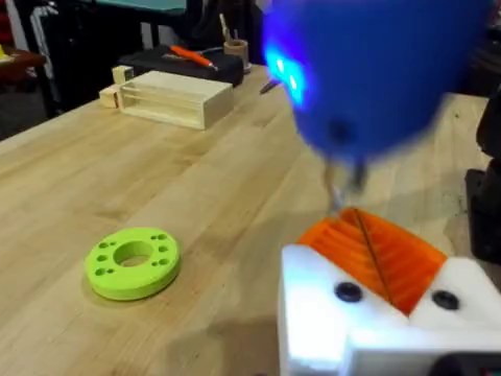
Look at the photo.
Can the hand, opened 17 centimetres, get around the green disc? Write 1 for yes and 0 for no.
1
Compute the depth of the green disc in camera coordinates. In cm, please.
38.4
